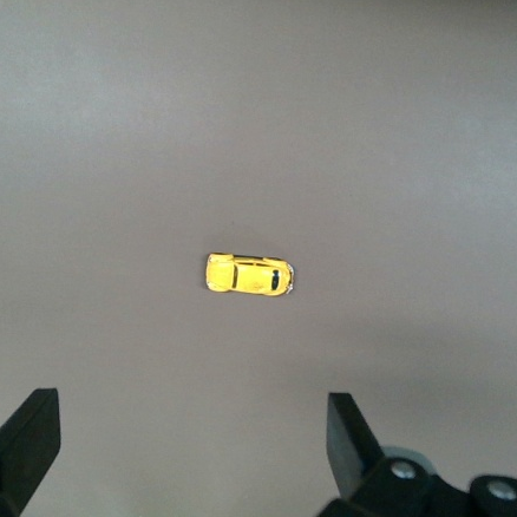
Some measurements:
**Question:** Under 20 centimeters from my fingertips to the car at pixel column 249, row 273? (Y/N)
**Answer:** N

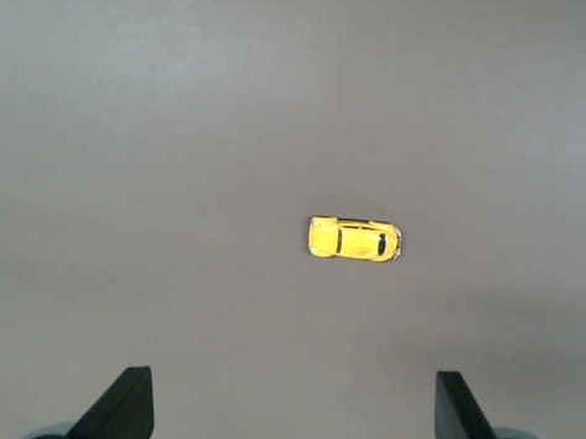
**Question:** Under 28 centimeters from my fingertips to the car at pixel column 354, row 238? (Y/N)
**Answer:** N

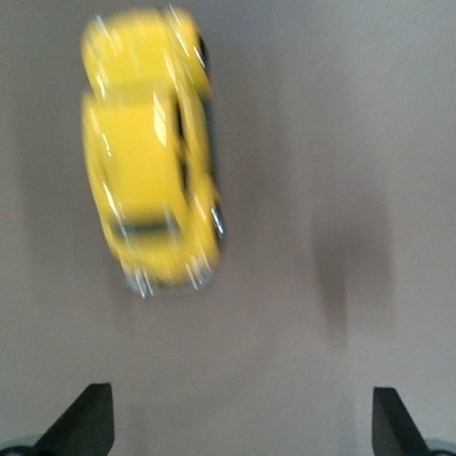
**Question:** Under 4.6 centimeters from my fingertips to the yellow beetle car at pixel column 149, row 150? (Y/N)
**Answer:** N

